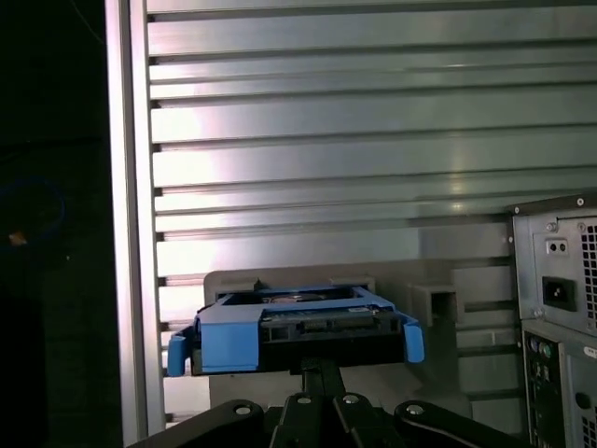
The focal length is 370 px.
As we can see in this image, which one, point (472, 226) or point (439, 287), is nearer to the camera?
point (439, 287)

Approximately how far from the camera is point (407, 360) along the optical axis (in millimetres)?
166

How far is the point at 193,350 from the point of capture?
6.75 inches

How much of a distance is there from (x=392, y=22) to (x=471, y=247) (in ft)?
0.714

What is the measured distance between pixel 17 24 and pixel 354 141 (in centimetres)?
134.1

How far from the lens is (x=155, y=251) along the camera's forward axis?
32.5 cm

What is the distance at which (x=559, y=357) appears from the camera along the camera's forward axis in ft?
0.896

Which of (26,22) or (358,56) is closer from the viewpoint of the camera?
(358,56)

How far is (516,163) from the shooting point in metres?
0.335

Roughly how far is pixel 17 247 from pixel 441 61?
1.283 metres

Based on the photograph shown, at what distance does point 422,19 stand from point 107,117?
1.066 meters

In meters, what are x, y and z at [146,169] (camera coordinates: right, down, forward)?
(-0.135, -0.053, 0.326)

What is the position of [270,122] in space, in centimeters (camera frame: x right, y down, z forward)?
(-2.6, -9.5, 33.1)

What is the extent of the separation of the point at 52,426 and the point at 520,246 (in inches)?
52.60

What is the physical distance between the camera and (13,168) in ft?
3.681

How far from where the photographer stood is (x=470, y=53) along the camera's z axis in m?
0.337

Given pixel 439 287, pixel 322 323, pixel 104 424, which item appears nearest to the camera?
pixel 322 323

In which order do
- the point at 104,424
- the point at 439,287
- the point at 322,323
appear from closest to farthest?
the point at 322,323
the point at 439,287
the point at 104,424

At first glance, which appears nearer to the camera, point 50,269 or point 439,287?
point 439,287

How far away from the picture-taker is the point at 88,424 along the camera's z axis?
1.092 metres

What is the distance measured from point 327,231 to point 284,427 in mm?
244

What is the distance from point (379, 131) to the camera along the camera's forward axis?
1.092ft

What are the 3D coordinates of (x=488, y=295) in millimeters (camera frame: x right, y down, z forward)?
(170, 60, 330)
